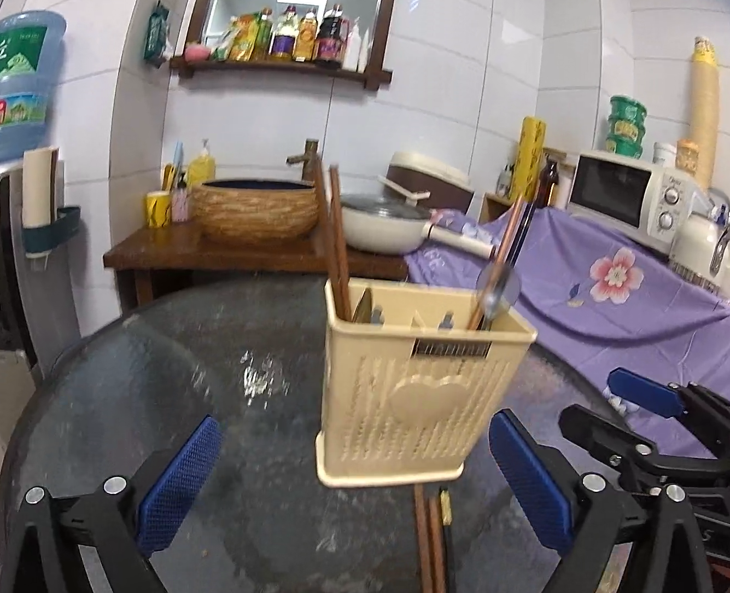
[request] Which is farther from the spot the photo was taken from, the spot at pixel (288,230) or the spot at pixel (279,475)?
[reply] spot at pixel (288,230)
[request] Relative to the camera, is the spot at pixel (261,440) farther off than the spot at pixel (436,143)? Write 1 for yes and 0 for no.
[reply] 0
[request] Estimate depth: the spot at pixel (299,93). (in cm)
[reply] 101
